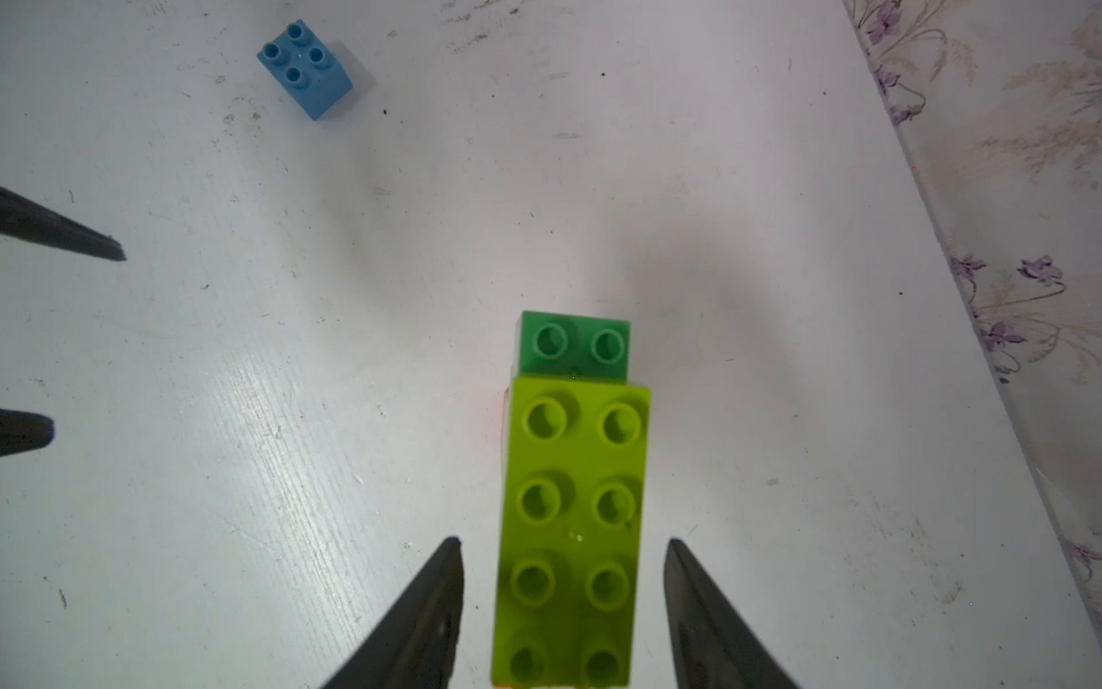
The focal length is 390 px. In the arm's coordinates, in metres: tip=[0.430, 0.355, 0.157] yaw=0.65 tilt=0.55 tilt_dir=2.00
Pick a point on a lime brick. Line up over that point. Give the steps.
Lime brick: at (573, 513)
Going straight down, the gripper lands at: (558, 563)
Offset right in the picture ≈ 0.001 m
Offset up in the picture ≈ 0.015 m
Picture right, in the arm's axes = (cos(yaw), sin(yaw)) = (cos(0.65), sin(0.65)) = (0.796, 0.605)
Picture up, in the arm's axes = (-sin(yaw), cos(yaw)) = (-0.605, 0.796)
Move = offset right × picture right + offset up × picture up = 0.001 × (0.796, 0.605) + 0.015 × (-0.605, 0.796) = (-0.008, 0.013) m
Target = tip + move = (0.430, 0.355) + (-0.008, 0.013) = (0.422, 0.368) m
Distance to move = √((-0.008)² + 0.013²) = 0.015 m
Lined up before the move (within 0.02 m)? 0.015 < 0.02, so yes
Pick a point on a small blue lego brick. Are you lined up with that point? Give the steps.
Small blue lego brick: at (305, 69)
Going straight down, the gripper lands at: (558, 563)
Offset right in the picture ≈ -0.129 m
Offset up in the picture ≈ 0.199 m
Picture right, in the arm's axes = (cos(yaw), sin(yaw)) = (cos(0.65), sin(0.65)) = (0.796, 0.605)
Picture up, in the arm's axes = (-sin(yaw), cos(yaw)) = (-0.605, 0.796)
Move = offset right × picture right + offset up × picture up = -0.129 × (0.796, 0.605) + 0.199 × (-0.605, 0.796) = (-0.223, 0.080) m
Target = tip + move = (0.430, 0.355) + (-0.223, 0.080) = (0.207, 0.435) m
Distance to move = √((-0.223)² + 0.080²) = 0.237 m
Lined up (within 0.02 m)? 0.237 ≥ 0.02, so no
